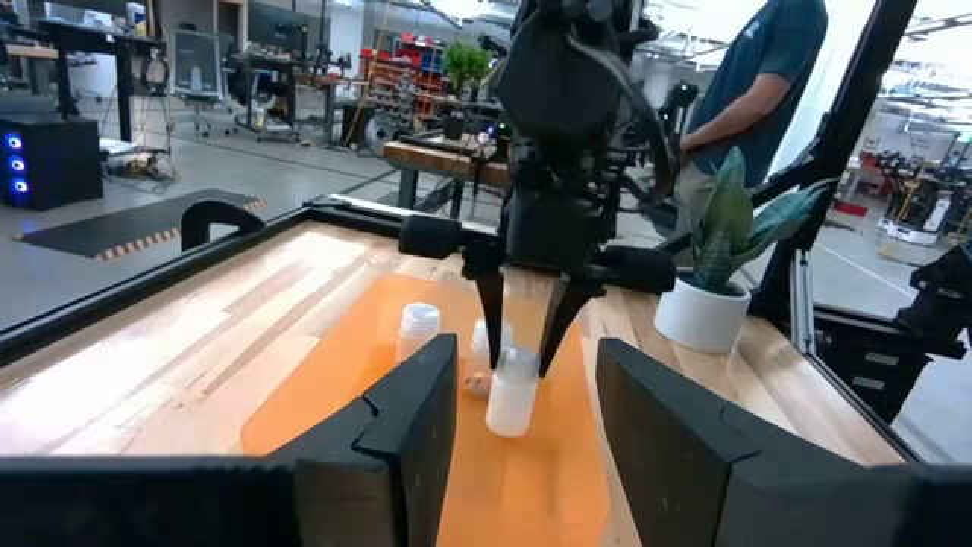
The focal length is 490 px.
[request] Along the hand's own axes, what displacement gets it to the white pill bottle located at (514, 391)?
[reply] Right by 0.6 cm, down by 14.0 cm, forward by 20.5 cm.
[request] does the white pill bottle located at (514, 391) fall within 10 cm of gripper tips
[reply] Nope.
